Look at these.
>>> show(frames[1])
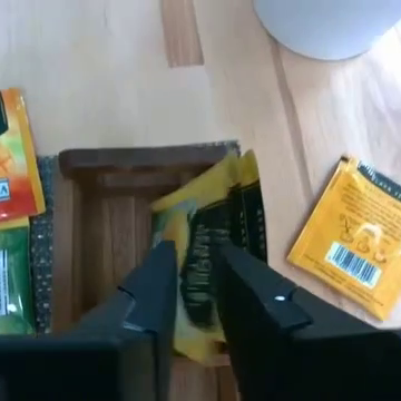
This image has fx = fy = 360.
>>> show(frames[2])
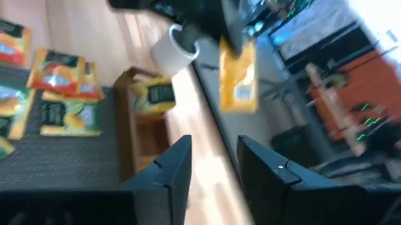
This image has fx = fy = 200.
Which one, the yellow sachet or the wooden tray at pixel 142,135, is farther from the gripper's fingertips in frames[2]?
The wooden tray

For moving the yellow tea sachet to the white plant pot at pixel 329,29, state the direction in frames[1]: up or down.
Up

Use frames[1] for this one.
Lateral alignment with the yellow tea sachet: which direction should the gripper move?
Right

